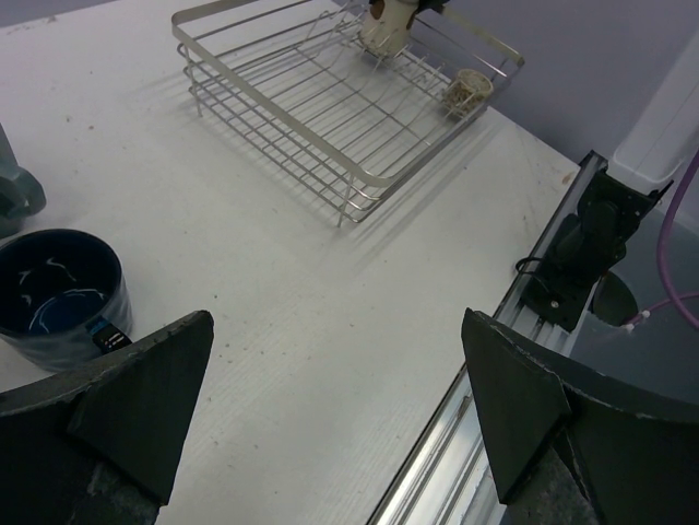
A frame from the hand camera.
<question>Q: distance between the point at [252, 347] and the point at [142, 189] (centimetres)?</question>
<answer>21.6 cm</answer>
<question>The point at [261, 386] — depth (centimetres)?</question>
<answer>38.1 cm</answer>
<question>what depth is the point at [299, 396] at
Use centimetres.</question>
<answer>38.5 cm</answer>
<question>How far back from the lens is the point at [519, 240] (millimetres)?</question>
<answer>577 mm</answer>
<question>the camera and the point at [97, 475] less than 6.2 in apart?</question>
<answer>yes</answer>
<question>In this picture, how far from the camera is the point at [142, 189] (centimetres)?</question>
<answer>45.8 cm</answer>
